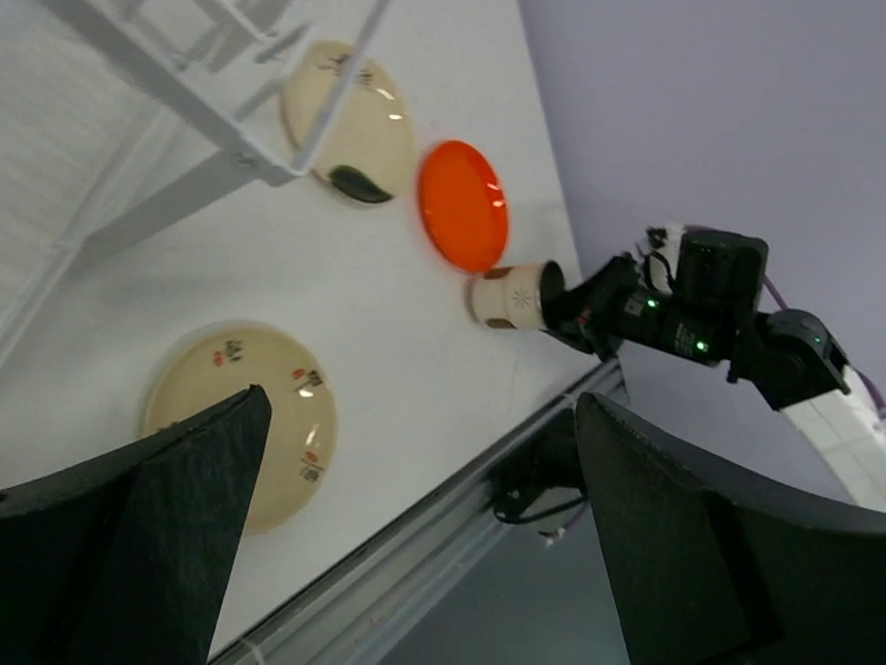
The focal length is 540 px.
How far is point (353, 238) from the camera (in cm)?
51.0
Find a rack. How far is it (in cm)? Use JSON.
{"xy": [183, 79], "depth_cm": 15.2}
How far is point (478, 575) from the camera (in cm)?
59.0
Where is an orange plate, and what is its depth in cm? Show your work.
Pixel: (463, 201)
Edges: (442, 143), (484, 270)
Apparent size = sqrt((484 - 442)^2 + (270 - 143)^2) = 134 px
Real size ≈ 15.2 cm
Distance from the camera = focal length * real size / apparent size = 540 * 15.2 / 134 = 61.3 cm
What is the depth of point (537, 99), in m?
0.80
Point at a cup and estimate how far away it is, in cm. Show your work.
Pixel: (508, 297)
Edges: (467, 295), (558, 295)
Apparent size = 558 - 467 = 91 px
Real size ≈ 10.5 cm
Distance from the camera = focal length * real size / apparent size = 540 * 10.5 / 91 = 62.3 cm
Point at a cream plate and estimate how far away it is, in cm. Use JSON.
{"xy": [231, 359], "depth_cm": 40.5}
